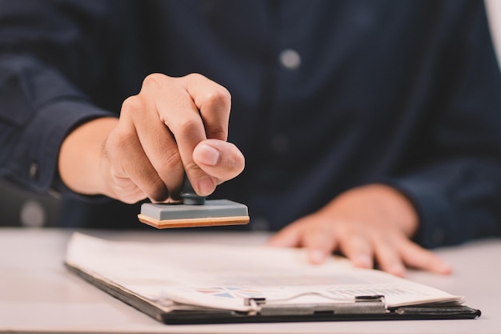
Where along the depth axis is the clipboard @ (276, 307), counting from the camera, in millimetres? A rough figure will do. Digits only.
769

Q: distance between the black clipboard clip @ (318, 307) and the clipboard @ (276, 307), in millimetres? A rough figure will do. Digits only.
33

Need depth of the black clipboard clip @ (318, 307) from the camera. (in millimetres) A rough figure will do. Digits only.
777

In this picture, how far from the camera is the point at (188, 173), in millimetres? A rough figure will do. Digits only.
814

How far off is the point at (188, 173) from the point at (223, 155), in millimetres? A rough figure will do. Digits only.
44

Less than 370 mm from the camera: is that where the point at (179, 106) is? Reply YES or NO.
NO.

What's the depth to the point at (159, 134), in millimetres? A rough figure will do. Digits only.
811

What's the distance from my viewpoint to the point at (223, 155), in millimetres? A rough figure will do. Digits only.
784

